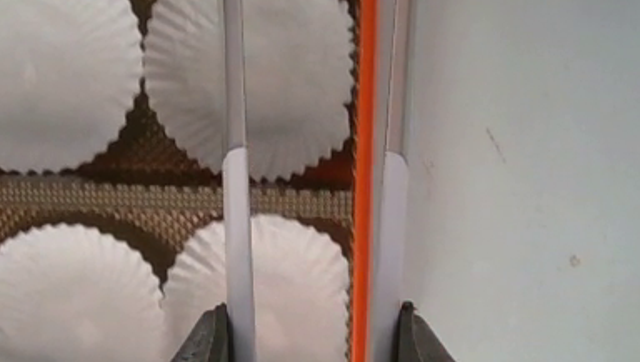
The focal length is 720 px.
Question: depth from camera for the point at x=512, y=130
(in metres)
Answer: It's 0.285 metres away.

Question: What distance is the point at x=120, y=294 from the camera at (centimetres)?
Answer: The point at x=120, y=294 sits about 30.2 centimetres away.

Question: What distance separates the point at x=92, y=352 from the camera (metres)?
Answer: The depth is 0.309 metres.

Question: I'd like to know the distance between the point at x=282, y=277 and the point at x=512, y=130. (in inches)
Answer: Roughly 4.3 inches.

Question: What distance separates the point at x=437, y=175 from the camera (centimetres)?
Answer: Roughly 29.0 centimetres.

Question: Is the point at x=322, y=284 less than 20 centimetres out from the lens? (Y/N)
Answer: N

